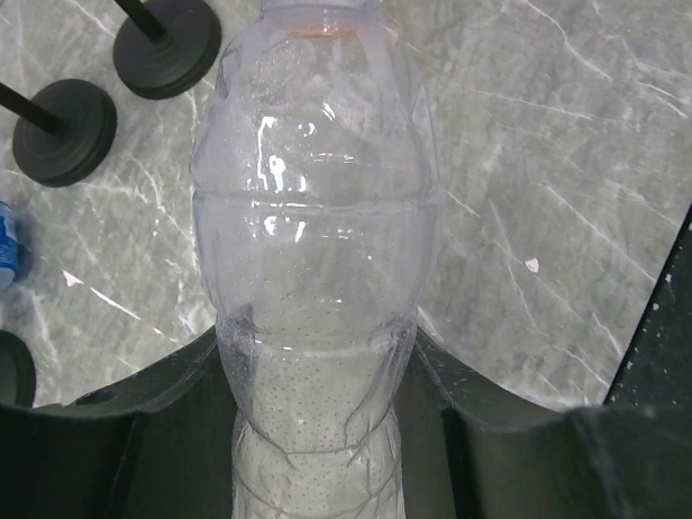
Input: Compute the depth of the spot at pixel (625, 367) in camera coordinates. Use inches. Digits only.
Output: 10.8
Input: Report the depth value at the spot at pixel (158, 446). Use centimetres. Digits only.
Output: 6.6
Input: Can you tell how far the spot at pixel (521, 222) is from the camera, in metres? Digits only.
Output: 0.311
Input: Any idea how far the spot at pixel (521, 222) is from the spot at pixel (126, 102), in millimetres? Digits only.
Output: 377
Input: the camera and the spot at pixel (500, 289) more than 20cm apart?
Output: yes
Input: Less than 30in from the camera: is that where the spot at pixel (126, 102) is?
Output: yes
